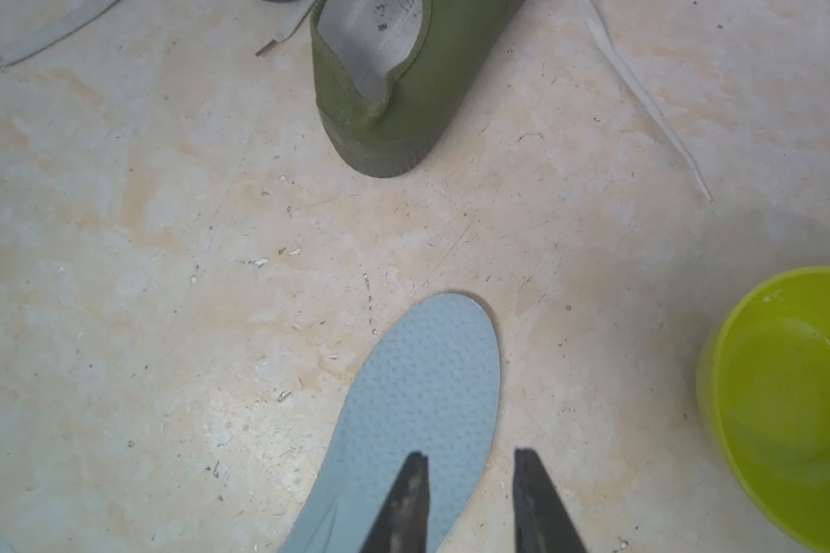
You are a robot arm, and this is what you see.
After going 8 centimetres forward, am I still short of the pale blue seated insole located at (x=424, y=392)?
Yep.
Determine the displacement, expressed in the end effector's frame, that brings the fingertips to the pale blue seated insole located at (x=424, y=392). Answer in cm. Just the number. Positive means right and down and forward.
-2.9, 9.2, 10.1
